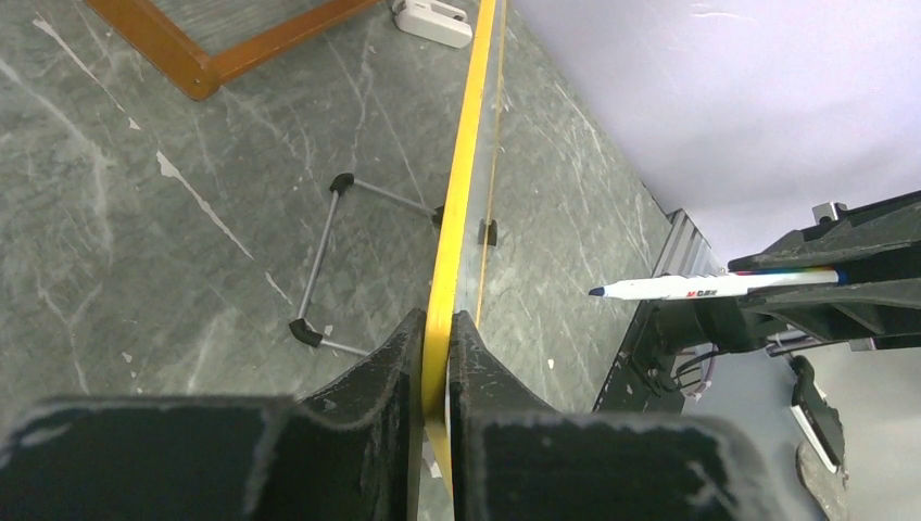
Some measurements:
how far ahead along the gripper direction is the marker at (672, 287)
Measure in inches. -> 1.2 in or so.
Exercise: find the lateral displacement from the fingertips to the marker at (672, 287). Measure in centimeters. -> 9.2 cm right or so.
